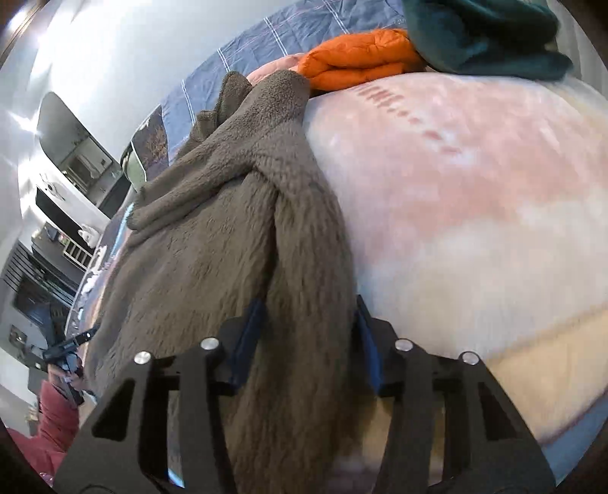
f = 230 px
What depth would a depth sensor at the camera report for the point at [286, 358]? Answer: about 3.8 in
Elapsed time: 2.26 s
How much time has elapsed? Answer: The elapsed time is 2.26 s.
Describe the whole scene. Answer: A wide-angle view shows a black gripper in front of a fuzzy brown-grey fabric spread over soft bedding in pink, white and cream. Folded orange and dark teal fabric items lie at the far side, near a blue quilted cloth. On the left, part of a person in a red sleeve and a dark device are visible, with a room in the background.
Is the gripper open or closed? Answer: Partly open
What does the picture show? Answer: A gripper is positioned at a fuzzy brown-grey piece of fabric lying on a soft, pastel-coloured surface, with more fabric items behind it.
